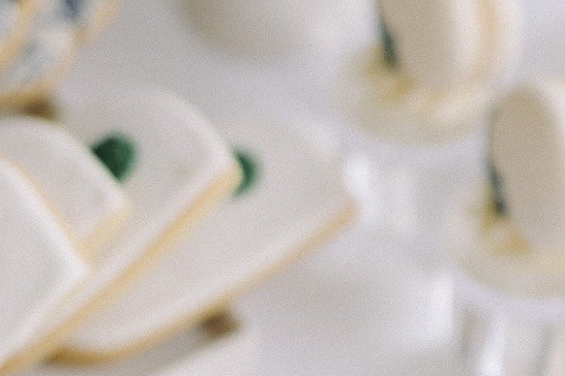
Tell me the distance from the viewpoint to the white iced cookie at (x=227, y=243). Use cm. Measured from the camera, the white iced cookie at (x=227, y=243) is 72.3 centimetres away.
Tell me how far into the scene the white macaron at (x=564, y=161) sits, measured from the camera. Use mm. The white macaron at (x=564, y=161) has a depth from the camera of 680 millimetres.
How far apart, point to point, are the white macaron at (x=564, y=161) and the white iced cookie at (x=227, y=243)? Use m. The distance of the white macaron at (x=564, y=161) from the white iced cookie at (x=227, y=243) is about 0.092 metres.
